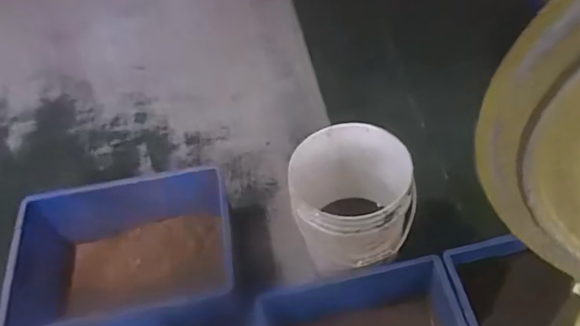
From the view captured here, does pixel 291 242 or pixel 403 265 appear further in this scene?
pixel 291 242

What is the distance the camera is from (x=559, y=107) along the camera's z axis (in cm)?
30.2

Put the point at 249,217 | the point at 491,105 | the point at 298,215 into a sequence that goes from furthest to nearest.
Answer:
the point at 249,217, the point at 298,215, the point at 491,105

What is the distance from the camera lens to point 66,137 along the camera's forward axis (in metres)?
1.87

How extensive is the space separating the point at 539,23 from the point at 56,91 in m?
2.11

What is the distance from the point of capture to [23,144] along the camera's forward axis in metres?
1.91

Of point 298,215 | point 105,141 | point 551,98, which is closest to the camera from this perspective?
point 551,98

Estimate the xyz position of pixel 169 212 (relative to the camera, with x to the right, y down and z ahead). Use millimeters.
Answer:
(-343, 146, 1609)

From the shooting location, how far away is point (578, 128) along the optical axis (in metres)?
0.33

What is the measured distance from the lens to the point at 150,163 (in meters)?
1.81

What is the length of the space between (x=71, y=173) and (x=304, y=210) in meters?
0.92

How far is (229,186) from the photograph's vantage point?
1.79 metres

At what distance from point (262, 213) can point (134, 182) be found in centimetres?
37.3

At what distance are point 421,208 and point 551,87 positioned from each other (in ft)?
5.04

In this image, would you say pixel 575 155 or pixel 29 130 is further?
pixel 29 130

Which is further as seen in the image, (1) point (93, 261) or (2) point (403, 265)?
(1) point (93, 261)

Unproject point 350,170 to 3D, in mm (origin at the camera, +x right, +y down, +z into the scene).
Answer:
(173, 24, 1482)

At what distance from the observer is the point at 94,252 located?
167.9cm

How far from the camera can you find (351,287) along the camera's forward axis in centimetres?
142.0

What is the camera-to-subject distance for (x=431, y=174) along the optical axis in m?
1.74

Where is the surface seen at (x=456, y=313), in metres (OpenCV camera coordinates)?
(0.406, 0.368, 1.255)

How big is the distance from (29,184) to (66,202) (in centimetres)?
42.0

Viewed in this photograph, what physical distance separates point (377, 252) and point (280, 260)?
1.547 feet
